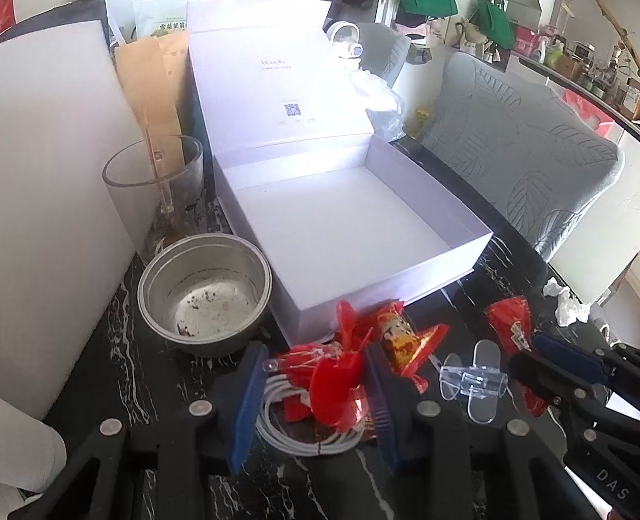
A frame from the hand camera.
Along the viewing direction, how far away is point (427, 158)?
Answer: 0.502 meters
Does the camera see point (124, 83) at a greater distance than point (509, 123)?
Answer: No
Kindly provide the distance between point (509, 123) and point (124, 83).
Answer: 0.654 meters
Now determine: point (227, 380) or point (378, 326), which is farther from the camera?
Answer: Point (378, 326)
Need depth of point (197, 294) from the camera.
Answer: 0.253 meters
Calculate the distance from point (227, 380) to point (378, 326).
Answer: 0.158 meters
